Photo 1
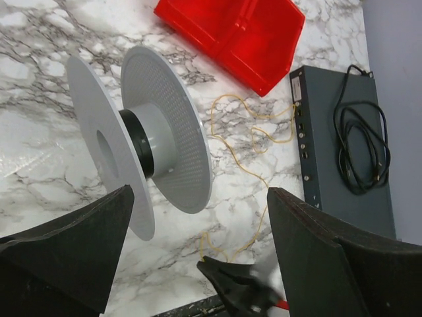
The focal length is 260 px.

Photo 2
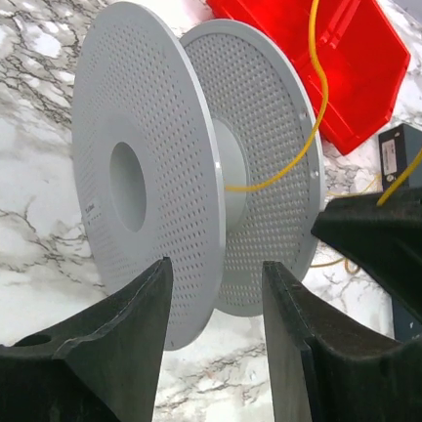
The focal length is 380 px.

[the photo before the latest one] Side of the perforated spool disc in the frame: left.
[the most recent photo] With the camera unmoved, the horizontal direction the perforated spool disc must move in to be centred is right.
